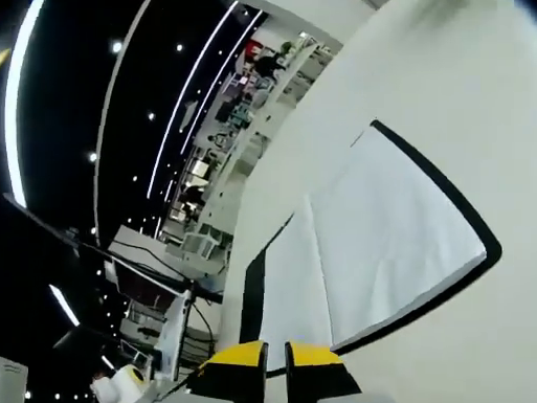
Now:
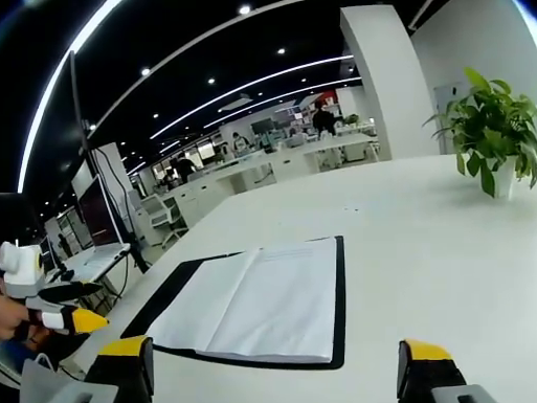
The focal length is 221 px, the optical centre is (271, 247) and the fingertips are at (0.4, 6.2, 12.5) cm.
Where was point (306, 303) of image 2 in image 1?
[409, 208]
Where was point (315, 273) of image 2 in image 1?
[388, 170]
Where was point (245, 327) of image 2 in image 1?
[361, 288]
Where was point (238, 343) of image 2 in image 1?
[367, 311]
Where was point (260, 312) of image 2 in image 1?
[364, 258]
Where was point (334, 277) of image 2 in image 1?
[408, 159]
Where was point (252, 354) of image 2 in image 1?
[393, 312]
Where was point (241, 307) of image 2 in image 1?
[338, 265]
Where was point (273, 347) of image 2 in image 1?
[412, 288]
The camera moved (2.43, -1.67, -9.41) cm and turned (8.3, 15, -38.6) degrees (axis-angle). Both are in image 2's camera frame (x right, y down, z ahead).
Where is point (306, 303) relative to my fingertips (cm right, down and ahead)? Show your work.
In image 1: (409, 208)
Lens distortion: too large to triangulate
Estimated depth ≈ 32.5 cm
Right of the camera ≈ 5.2 cm
Down from the camera ≈ 8.4 cm
Offset = (right, down, depth) − fingertips = (5.2, 8.4, 32.5) − (0.4, 6.2, 12.5) = (4.8, 2.2, 20.0) cm
Between the fingers? no
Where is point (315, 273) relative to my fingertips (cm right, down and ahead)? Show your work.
In image 1: (388, 170)
Lens distortion: too large to triangulate
Estimated depth ≈ 38.1 cm
Right of the camera ≈ 7.7 cm
Down from the camera ≈ 4.6 cm
Offset = (right, down, depth) − fingertips = (7.7, 4.6, 38.1) − (0.4, 6.2, 12.5) = (7.3, -1.6, 25.6) cm
Between the fingers? no
